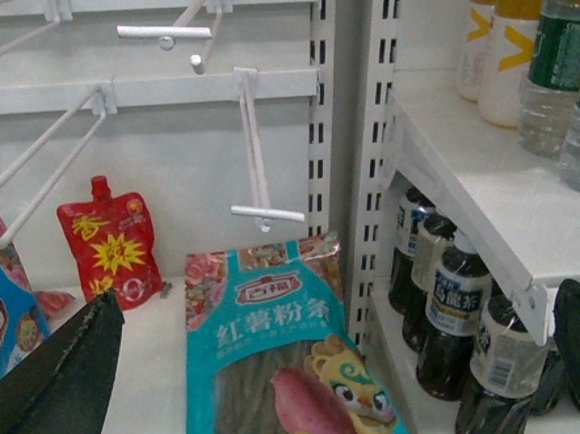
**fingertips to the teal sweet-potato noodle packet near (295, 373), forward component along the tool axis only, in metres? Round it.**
0.26 metres

